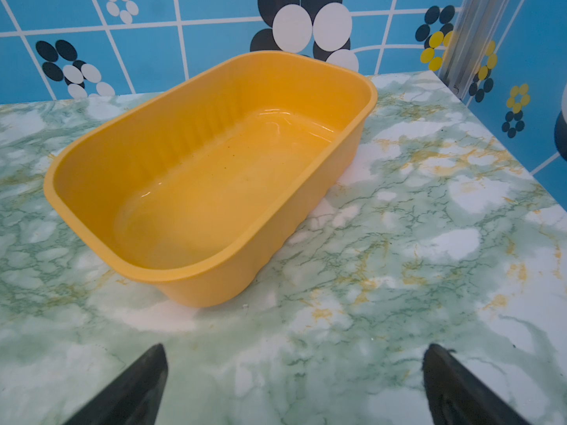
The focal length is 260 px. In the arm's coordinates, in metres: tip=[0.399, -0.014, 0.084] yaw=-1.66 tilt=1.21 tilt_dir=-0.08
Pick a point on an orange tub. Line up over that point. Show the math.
Orange tub: at (185, 189)
Going straight down, the gripper lands at: (291, 398)
Gap right in the image ≈ -0.097 m
Gap up in the image ≈ 0.153 m
Image right, in the arm's axes = (cos(yaw), sin(yaw)) = (cos(-1.66), sin(-1.66)) = (-0.089, -0.996)
Image up, in the arm's axes = (-sin(yaw), cos(yaw)) = (0.996, -0.089)
Move = gap right * image right + gap up * image up = -0.097 * (-0.089, -0.996) + 0.153 * (0.996, -0.089) = (0.161, 0.083) m
New position = tip + move = (0.399, -0.014) + (0.161, 0.083) = (0.560, 0.069) m
Length of the move = sqrt(0.161^2 + 0.083^2) = 0.181 m
Lined up already (within 0.02 m)? 0.181 >= 0.02, so no
